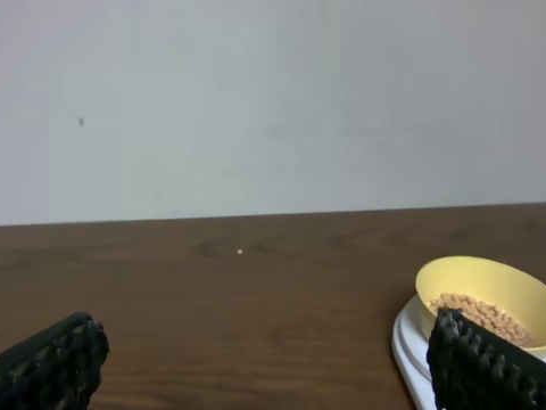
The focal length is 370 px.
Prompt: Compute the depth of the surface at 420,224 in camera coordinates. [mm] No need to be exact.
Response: 604

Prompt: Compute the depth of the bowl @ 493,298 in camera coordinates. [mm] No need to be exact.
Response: 360

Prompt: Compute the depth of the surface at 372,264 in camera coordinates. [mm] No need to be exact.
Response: 497

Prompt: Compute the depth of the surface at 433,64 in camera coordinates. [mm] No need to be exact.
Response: 560

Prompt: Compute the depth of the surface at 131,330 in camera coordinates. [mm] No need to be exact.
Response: 379

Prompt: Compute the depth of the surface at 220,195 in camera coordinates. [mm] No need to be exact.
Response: 600

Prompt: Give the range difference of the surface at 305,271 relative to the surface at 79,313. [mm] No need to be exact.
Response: 79

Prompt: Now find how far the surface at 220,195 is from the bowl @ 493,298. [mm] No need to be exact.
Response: 400

